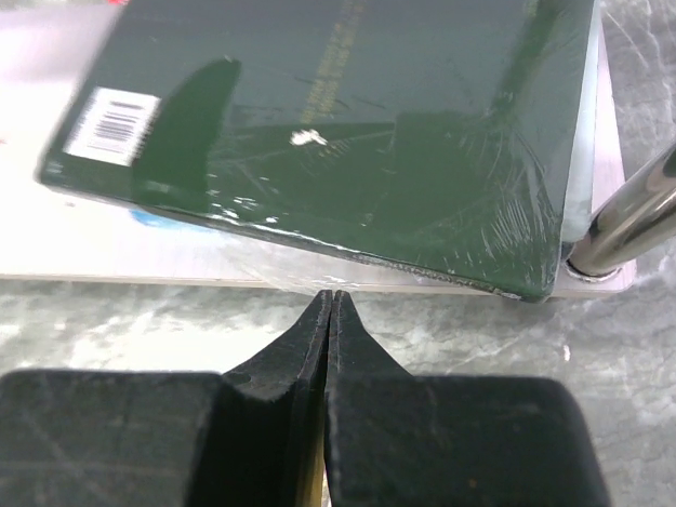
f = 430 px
Which would the camera see as farther away: the spot at pixel <196, 91> or the spot at pixel <123, 293>?
a: the spot at pixel <123, 293>
b: the spot at pixel <196, 91>

a: the spot at pixel <123, 293>

Give me the depth of the spot at pixel <585, 93>.
a: 2.7 inches
b: 4.3 inches
c: 6.7 inches
d: 1.7 inches

c: 6.7 inches

What's the depth to the spot at pixel <23, 17>?
a: 12.3 inches
b: 22.8 inches
c: 6.6 inches
d: 3.5 inches

a: 12.3 inches

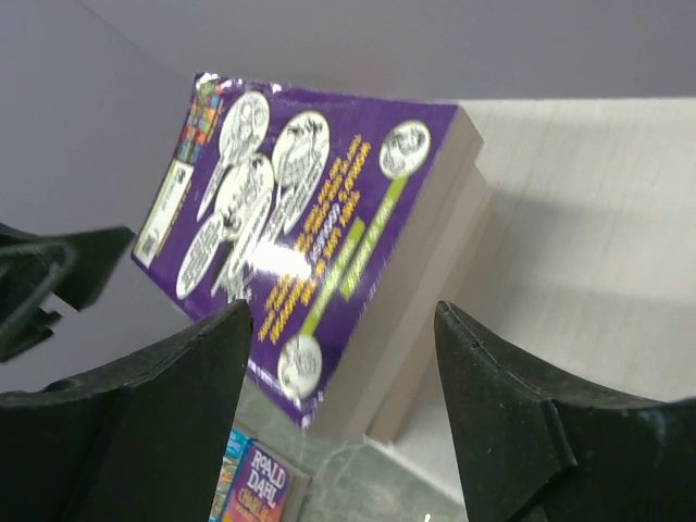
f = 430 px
Which would the camera see as farther away: the spot at pixel <104, 185> or the spot at pixel <586, 228>?
a: the spot at pixel <104, 185>
b: the spot at pixel <586, 228>

a: the spot at pixel <104, 185>

Give me the depth of the spot at pixel <568, 52>.
a: 11.1 inches
b: 7.5 inches
c: 24.6 inches
d: 16.5 inches

d: 16.5 inches

What's the depth to the spot at pixel <213, 470>?
a: 0.9 inches
b: 4.4 inches
c: 0.4 inches
d: 2.0 inches

b: 4.4 inches

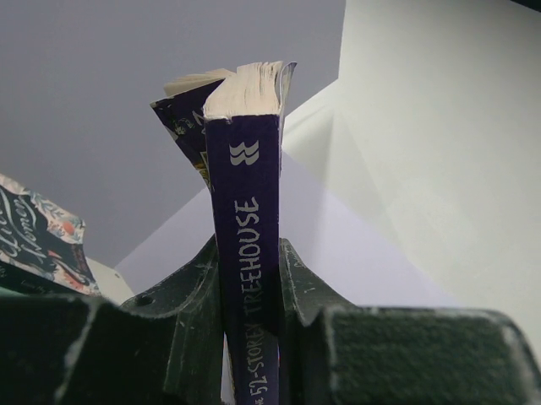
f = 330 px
Which would the camera see as farther away: the spot at pixel <505, 273> or the spot at pixel <65, 147>?
a: the spot at pixel <65, 147>
b: the spot at pixel <505, 273>

b: the spot at pixel <505, 273>

Give me the depth of the spot at pixel <65, 87>.
a: 22.1 inches
b: 34.2 inches

a: 22.1 inches

What's the depth to the spot at pixel <216, 299>?
a: 3.1 inches
b: 5.0 inches

a: 3.1 inches

